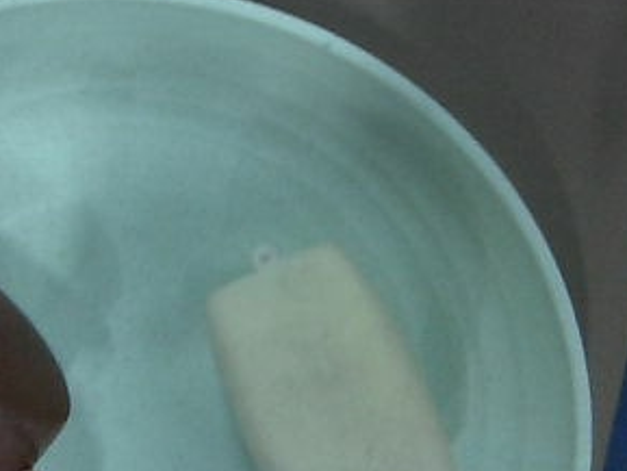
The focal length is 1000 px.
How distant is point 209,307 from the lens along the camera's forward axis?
0.228 m

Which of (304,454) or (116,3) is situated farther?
(304,454)

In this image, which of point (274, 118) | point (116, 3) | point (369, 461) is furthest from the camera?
point (369, 461)

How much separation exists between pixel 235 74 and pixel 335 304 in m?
0.057

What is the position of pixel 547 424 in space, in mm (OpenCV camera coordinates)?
(50, 40, 225)

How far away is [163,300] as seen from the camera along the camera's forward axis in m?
0.227

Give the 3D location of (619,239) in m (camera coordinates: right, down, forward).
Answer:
(0.070, 0.001, 0.238)

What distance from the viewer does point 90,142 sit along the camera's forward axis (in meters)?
0.216

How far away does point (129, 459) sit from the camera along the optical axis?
0.236 m

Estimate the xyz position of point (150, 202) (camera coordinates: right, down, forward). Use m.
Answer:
(-0.036, -0.007, 0.221)

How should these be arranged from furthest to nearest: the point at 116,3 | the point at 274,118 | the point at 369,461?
the point at 369,461 → the point at 274,118 → the point at 116,3

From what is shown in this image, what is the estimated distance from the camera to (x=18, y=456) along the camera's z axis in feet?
0.626

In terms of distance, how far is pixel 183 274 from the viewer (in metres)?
0.226

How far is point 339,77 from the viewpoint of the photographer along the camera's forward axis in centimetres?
20.0

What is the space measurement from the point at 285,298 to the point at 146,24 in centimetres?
6.9

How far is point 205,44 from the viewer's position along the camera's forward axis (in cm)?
20.1

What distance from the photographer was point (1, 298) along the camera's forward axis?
0.210 metres

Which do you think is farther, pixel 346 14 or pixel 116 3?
pixel 346 14

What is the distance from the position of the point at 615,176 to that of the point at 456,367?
2.21 inches

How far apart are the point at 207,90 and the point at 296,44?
0.086ft

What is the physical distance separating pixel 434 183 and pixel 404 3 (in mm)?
41

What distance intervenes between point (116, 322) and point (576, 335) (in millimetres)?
99

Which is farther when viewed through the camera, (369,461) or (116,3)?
(369,461)
